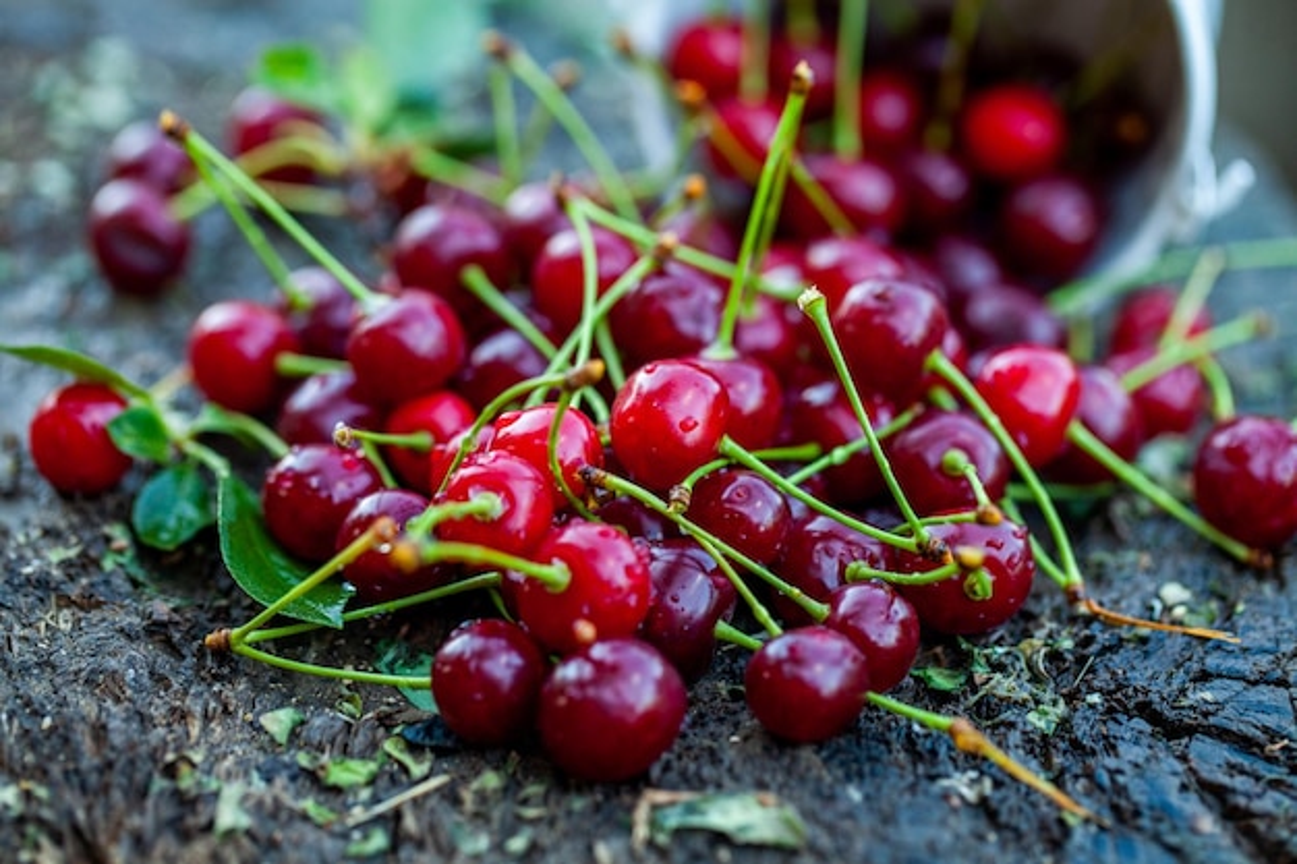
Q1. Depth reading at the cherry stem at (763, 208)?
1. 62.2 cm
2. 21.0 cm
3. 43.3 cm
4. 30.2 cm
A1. 4.

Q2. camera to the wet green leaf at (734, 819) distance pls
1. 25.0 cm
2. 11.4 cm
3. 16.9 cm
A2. 1.

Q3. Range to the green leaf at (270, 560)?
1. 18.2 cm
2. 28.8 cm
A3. 2.

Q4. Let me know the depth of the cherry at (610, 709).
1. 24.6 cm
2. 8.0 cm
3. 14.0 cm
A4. 1.

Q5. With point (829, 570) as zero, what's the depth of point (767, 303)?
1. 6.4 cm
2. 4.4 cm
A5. 2.

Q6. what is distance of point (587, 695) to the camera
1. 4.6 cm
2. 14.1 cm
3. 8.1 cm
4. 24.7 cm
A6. 4.

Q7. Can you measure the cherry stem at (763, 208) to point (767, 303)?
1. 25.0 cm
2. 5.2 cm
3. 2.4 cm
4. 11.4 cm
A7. 3.

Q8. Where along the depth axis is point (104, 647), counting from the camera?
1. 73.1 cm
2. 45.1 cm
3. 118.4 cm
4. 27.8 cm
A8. 4.

